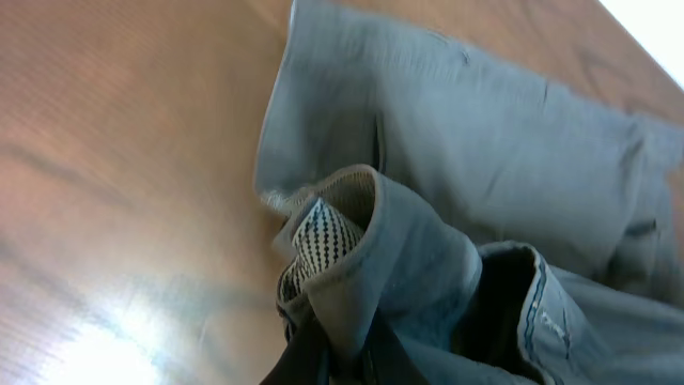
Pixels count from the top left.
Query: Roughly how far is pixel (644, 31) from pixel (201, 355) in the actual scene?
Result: Approximately 0.651 m.
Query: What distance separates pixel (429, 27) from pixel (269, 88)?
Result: Estimated: 0.183 m.
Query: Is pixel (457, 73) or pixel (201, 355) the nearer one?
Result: Pixel (201, 355), I think.
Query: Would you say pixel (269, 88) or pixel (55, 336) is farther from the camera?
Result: The more distant is pixel (269, 88).
